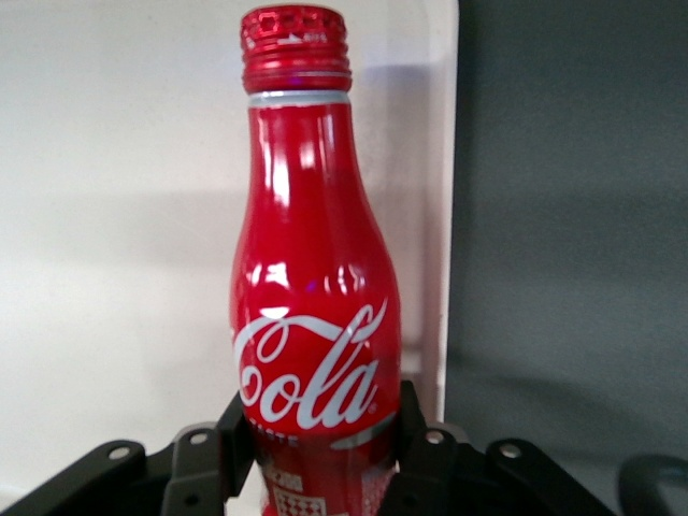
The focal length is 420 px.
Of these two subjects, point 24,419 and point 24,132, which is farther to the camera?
point 24,419

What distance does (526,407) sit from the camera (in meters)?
0.163

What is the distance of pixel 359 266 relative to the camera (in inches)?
3.85

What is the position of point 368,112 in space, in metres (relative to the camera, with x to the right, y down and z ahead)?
(0.007, -0.055, 0.155)

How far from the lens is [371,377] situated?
0.105 meters

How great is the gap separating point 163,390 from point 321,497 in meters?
0.121

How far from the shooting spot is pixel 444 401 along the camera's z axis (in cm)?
17.1

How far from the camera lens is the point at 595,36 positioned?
135 mm

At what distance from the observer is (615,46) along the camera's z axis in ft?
0.440

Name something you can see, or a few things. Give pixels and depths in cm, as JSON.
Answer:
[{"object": "coke bottle", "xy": [312, 312], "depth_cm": 9.5}, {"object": "cream tray", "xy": [118, 215], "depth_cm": 18.7}]

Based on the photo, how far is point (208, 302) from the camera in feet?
0.609

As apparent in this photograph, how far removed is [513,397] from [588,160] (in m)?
0.093

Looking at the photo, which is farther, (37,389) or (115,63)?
(37,389)

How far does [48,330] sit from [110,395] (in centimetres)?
4.6

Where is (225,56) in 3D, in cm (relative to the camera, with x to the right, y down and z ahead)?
(-4.9, -8.0, 16.3)

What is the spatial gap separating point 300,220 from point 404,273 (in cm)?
7.8

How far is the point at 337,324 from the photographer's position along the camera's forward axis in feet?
0.316

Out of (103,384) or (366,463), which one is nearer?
(366,463)
